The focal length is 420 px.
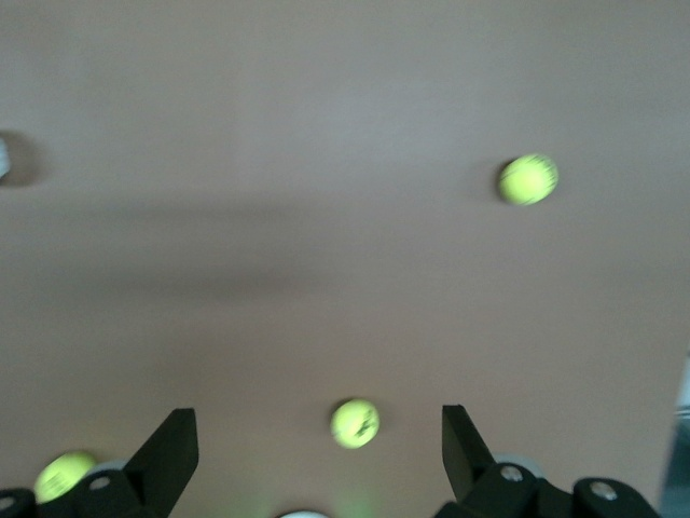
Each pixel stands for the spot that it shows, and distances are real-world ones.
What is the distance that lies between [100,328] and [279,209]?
331 millimetres

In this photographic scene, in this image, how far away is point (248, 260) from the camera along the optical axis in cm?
62.1

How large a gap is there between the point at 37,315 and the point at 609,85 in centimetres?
90.5

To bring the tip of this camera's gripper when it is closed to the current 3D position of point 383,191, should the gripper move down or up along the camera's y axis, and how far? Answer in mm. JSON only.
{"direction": "up", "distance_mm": 160}

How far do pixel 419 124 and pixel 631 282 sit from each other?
428 mm

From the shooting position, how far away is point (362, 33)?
556mm

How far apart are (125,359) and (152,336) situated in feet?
0.197

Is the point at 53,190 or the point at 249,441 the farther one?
the point at 249,441

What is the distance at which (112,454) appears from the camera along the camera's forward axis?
2.248 feet

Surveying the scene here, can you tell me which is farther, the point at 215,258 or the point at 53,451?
the point at 53,451

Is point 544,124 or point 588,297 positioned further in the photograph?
point 588,297

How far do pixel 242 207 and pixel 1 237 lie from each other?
0.345 meters

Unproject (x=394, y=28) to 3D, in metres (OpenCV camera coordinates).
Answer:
(0.062, -0.312, 0.557)

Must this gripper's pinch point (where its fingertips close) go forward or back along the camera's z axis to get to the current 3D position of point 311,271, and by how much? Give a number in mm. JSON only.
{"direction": "forward", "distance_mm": 467}

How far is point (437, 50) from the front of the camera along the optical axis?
1.859ft

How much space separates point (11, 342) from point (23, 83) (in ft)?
1.237

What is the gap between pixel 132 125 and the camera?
566 millimetres

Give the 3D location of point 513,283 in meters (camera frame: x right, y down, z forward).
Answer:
(0.262, 0.036, 0.655)

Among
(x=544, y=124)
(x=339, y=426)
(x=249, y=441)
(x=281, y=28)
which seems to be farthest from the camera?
(x=249, y=441)

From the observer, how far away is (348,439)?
2.103 ft

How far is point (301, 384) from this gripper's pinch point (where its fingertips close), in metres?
0.535

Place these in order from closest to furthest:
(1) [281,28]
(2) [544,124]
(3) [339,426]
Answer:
(1) [281,28]
(2) [544,124]
(3) [339,426]

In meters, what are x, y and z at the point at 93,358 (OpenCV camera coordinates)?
(-0.396, 0.153, 0.644)

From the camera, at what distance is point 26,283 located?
1.997 ft

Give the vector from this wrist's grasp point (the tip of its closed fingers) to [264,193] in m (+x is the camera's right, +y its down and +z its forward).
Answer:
(-0.108, -0.156, 0.435)

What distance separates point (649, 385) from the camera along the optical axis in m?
0.715

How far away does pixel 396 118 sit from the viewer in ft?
1.921
